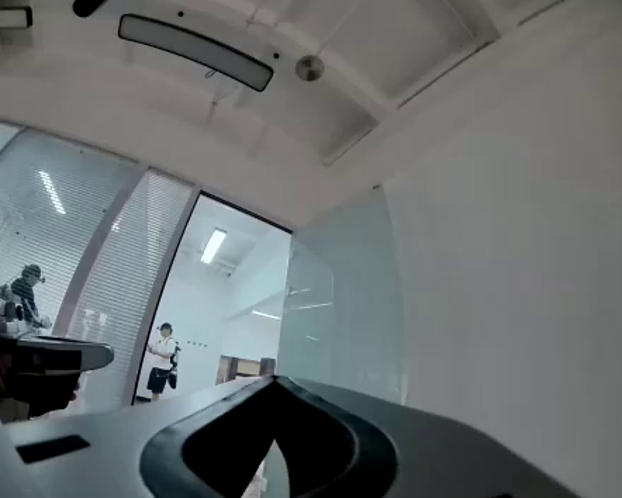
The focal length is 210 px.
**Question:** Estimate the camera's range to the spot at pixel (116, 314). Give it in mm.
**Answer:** 841 mm from the camera.

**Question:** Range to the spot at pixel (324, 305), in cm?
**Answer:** Somewhere near 133 cm.

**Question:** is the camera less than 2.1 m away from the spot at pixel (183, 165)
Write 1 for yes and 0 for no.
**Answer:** 1

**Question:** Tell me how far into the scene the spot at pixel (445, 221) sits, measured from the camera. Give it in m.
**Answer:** The camera is 1.03 m from the spot at pixel (445, 221).

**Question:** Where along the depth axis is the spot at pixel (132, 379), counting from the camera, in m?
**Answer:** Roughly 0.76 m.

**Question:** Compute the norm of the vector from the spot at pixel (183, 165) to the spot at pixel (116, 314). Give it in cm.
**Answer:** That's roughly 121 cm.

